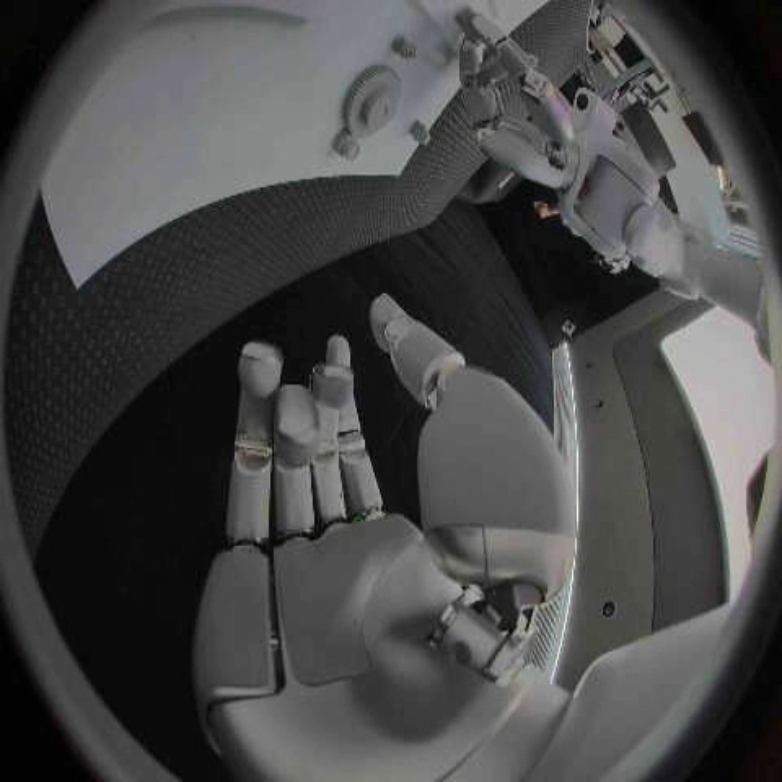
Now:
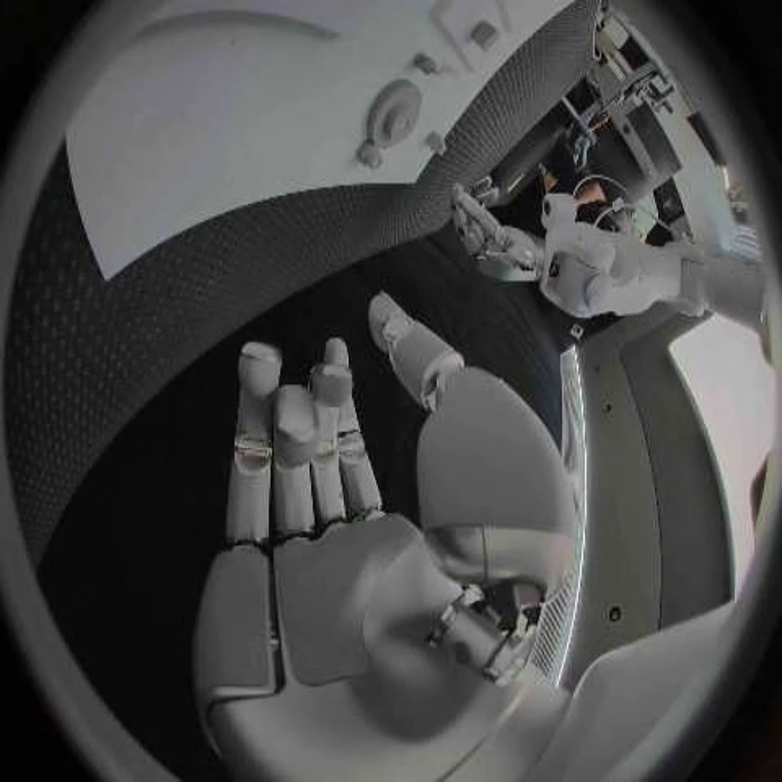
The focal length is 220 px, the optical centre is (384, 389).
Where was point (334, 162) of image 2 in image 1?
[310, 153]
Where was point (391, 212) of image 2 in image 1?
[376, 206]
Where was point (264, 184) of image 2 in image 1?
[237, 178]
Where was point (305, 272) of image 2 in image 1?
[286, 267]
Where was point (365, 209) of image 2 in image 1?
[347, 202]
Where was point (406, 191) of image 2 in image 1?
[390, 184]
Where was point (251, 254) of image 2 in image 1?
[228, 249]
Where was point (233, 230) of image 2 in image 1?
[208, 225]
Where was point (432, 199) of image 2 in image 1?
[418, 193]
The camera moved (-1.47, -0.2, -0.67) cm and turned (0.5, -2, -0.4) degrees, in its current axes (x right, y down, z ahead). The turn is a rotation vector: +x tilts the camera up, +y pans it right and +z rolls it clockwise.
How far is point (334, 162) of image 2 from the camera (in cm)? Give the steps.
Match in image 1: (310, 153)
Lens distortion: too large to triangulate
Depth ≈ 16.2 cm
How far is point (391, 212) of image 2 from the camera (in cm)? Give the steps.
Match in image 1: (376, 206)
Lens distortion: too large to triangulate
Depth ≈ 35.2 cm
